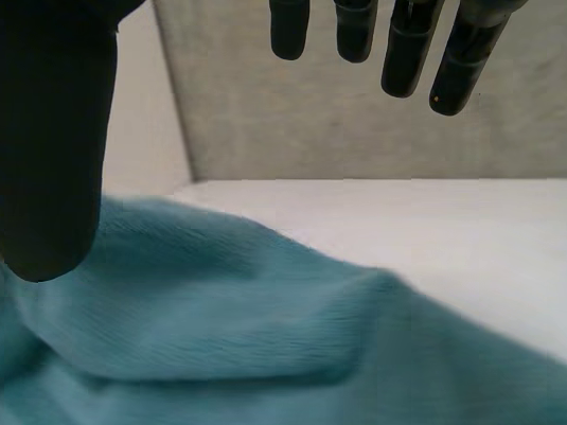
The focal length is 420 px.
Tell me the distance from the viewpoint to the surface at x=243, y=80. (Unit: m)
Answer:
~0.793 m
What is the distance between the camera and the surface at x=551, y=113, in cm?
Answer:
~56.2 cm
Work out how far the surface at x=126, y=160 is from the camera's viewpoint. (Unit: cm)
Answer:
~78.9 cm
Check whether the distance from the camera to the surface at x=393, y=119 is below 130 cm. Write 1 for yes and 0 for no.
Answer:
1
